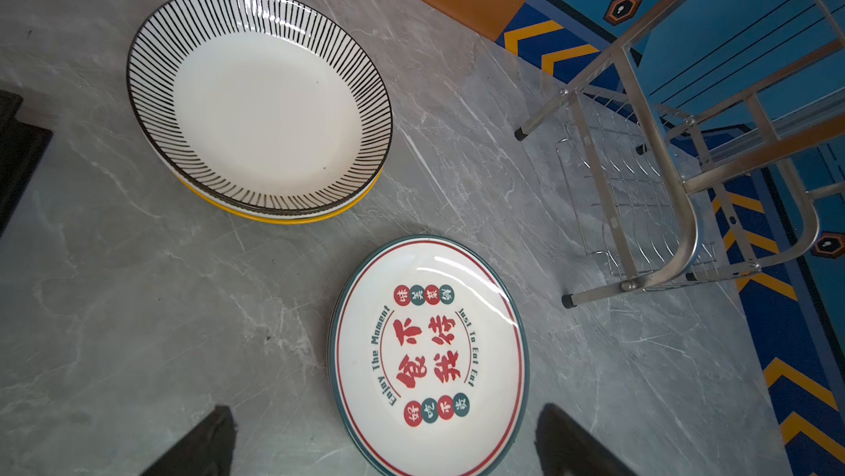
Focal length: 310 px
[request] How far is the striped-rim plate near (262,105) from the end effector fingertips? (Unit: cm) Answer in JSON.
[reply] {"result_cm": 28}
